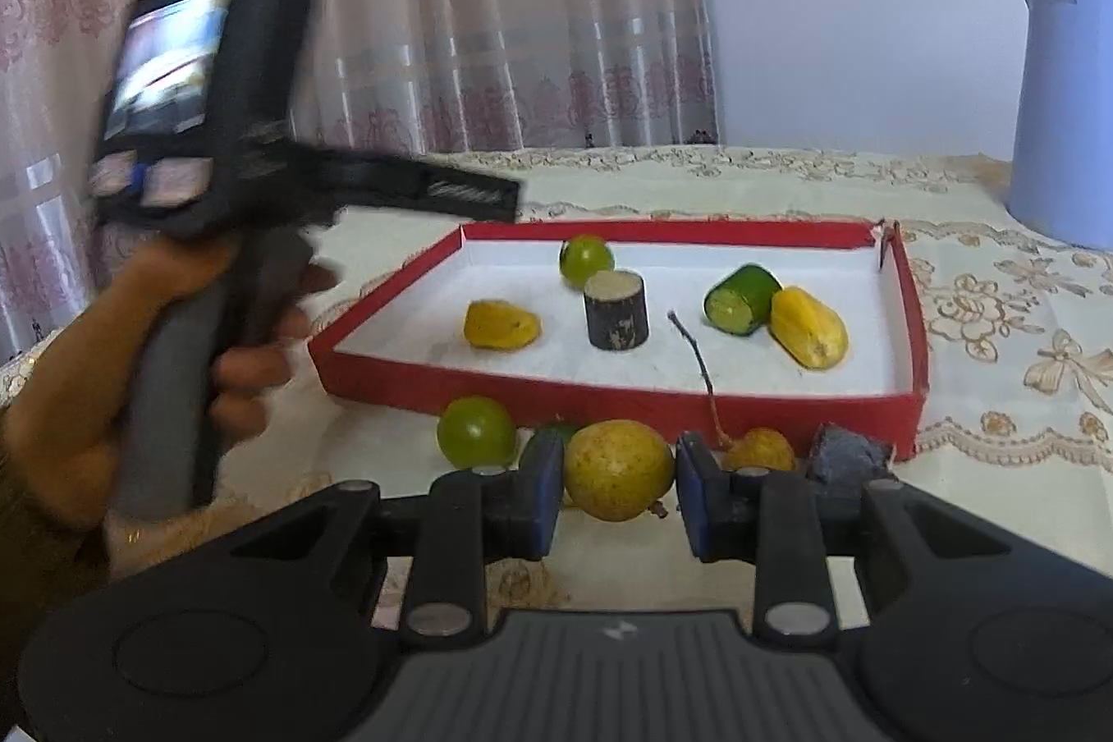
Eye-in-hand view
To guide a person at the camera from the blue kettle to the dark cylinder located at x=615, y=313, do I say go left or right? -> Left
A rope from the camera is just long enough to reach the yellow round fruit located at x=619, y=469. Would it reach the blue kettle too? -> No
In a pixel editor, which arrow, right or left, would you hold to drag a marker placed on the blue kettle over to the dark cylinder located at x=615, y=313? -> Left
